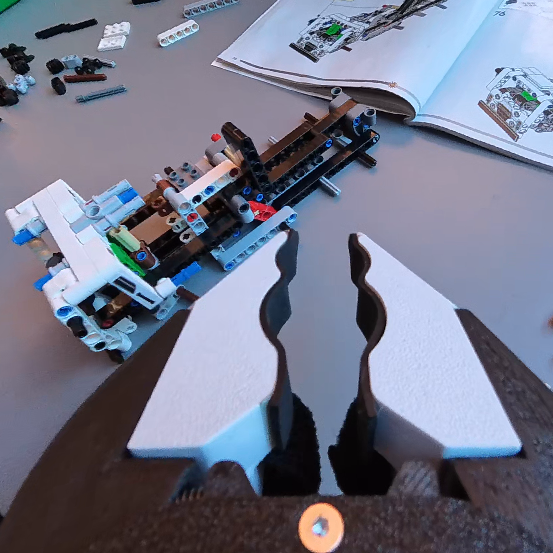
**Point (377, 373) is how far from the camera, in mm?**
75 millimetres

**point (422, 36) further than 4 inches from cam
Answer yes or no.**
yes

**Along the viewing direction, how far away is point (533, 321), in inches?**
6.5 inches

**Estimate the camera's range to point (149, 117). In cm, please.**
31.4 centimetres

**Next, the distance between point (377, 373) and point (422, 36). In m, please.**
0.269 metres

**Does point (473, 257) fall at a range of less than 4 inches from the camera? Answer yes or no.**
no

